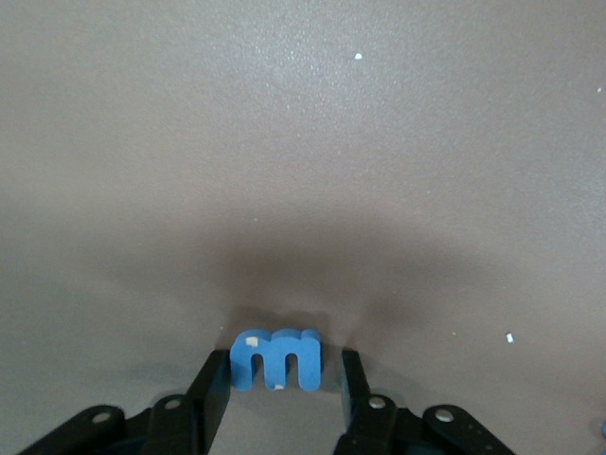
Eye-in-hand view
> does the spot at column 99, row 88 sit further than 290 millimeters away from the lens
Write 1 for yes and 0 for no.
0
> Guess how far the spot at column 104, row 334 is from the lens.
151 millimeters
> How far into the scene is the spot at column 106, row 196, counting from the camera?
141 millimeters
